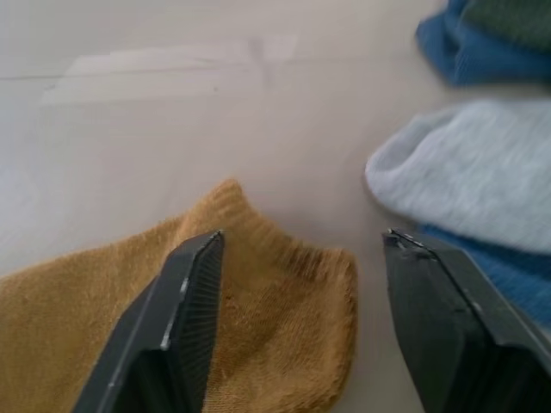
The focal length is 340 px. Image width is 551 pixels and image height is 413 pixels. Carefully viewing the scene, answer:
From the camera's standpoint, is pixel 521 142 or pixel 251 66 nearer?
pixel 521 142

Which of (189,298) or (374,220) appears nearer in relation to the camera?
(189,298)

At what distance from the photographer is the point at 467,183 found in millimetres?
109

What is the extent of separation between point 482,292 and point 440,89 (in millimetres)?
137

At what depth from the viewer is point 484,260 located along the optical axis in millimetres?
98

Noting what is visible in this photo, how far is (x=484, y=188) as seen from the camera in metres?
0.11

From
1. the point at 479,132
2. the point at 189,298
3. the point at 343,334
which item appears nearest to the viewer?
the point at 189,298

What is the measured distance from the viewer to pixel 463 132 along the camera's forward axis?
122mm

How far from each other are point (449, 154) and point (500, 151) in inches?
0.59

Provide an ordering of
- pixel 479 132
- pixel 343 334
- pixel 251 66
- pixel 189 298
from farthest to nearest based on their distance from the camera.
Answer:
pixel 251 66, pixel 479 132, pixel 343 334, pixel 189 298

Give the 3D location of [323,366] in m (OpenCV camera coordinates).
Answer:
(0.014, 0.042, 0.088)

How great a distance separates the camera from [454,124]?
0.13 m

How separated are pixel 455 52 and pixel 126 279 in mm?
178

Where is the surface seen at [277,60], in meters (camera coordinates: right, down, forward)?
(0.004, -0.091, 0.210)

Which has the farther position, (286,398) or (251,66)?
(251,66)

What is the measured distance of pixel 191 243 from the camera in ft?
0.27

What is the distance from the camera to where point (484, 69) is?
15.2 cm

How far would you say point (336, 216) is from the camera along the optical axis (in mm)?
128

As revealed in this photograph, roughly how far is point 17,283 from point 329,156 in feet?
0.41

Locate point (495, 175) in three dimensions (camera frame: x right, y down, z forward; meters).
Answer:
(0.071, -0.010, 0.107)

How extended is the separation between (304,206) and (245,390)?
69mm

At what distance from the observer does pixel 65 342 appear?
0.335 feet

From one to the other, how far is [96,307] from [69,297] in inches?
0.40
